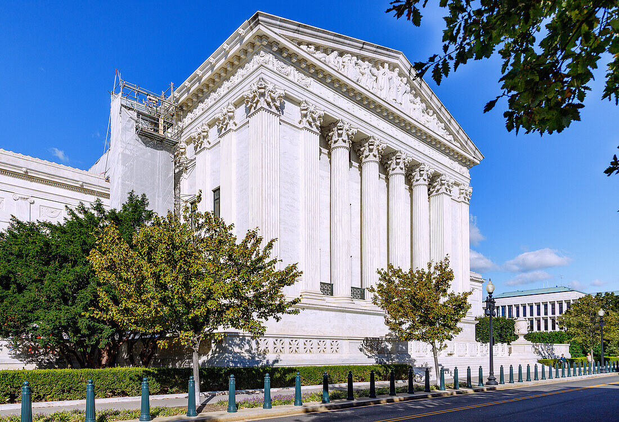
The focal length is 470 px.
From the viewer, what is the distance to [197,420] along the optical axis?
41.2 feet

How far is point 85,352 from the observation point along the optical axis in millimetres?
21281

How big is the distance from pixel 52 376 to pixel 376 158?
2350 centimetres

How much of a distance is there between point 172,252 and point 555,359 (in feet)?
127

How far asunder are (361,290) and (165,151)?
57.0 feet

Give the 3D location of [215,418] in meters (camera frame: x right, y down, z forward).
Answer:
(-2.57, 5.70, 12.98)

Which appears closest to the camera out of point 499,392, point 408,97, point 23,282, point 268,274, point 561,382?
point 268,274

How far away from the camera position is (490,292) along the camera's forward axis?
26.8m

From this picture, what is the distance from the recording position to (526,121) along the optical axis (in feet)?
21.5

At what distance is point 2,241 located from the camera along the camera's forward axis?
2236cm

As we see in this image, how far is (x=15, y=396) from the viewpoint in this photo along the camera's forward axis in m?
14.9

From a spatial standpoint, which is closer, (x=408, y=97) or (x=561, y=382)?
(x=561, y=382)

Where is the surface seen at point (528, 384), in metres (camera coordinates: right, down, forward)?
(12.52, 9.88, 27.03)

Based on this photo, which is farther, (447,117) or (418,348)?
(447,117)

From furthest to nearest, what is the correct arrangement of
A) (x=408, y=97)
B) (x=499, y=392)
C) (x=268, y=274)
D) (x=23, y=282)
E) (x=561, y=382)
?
(x=408, y=97) → (x=561, y=382) → (x=499, y=392) → (x=23, y=282) → (x=268, y=274)

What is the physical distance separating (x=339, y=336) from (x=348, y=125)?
13.2m

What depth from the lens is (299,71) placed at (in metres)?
28.2

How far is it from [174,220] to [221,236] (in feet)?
5.56

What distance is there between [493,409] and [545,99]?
1329 cm

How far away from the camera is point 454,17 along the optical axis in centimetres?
673

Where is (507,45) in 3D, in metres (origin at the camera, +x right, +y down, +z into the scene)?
(3.00, -2.51, 7.16)

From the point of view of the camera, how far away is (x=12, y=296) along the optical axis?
18750 millimetres

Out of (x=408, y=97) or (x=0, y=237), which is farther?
(x=408, y=97)
